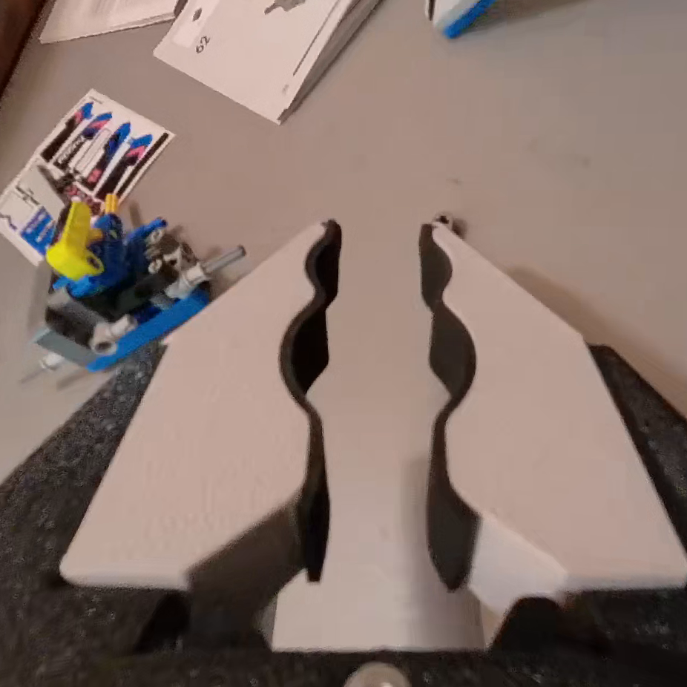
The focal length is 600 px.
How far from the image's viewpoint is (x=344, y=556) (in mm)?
175

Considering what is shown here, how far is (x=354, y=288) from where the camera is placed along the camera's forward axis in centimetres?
20.2

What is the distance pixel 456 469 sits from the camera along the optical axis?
3.01 inches

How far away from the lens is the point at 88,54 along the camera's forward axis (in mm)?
323

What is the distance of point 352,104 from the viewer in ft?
0.754

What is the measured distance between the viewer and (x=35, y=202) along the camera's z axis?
0.970ft

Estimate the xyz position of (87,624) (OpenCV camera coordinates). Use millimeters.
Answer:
(-25, 27, 64)

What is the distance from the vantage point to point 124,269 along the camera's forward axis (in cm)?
21.4

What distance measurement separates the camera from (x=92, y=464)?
0.261ft

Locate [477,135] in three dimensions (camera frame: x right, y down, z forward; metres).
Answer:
(0.047, -0.073, 0.200)

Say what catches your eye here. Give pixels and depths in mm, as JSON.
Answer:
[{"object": "grey table", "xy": [673, 273], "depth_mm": 158}, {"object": "sticker sheet", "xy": [79, 173], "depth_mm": 288}]
